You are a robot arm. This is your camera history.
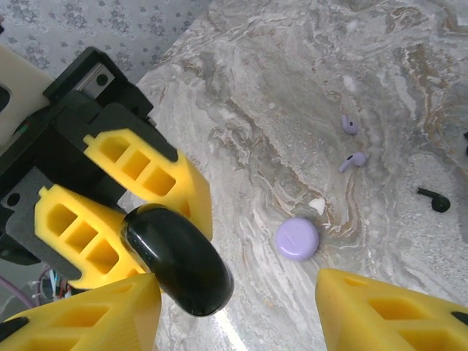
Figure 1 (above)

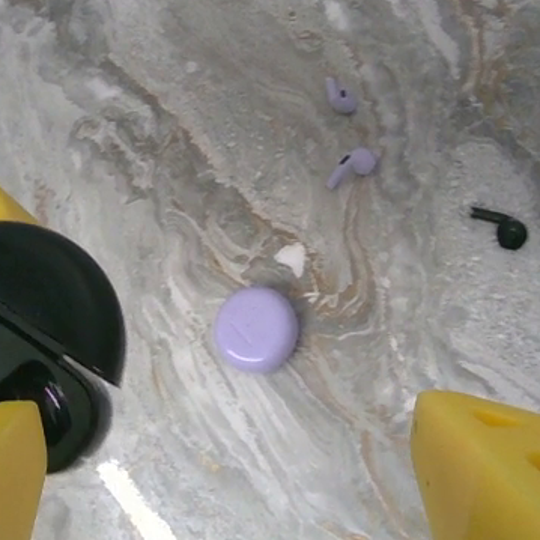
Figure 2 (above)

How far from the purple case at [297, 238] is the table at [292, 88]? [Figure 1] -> Best guess: 23.6 centimeters.
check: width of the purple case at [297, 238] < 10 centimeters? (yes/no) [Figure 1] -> yes
